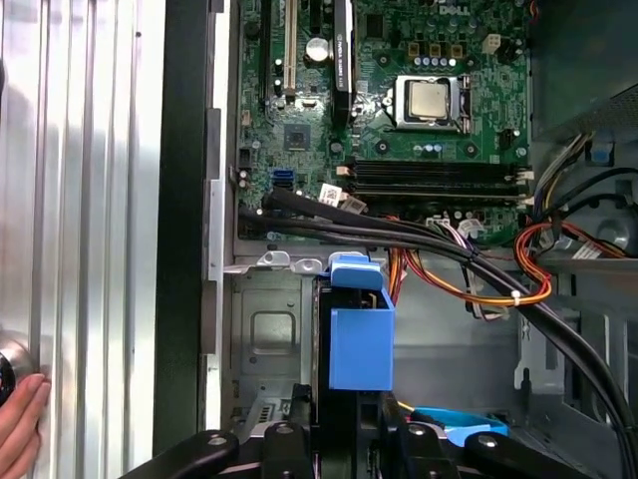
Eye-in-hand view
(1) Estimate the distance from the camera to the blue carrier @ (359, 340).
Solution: approx. 123 mm
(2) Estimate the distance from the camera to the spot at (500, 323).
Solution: approx. 341 mm
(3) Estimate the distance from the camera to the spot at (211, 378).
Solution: approx. 170 mm
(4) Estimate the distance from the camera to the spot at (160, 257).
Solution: approx. 164 mm
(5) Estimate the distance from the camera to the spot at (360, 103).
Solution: approx. 328 mm
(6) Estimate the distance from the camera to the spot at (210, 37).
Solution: approx. 172 mm
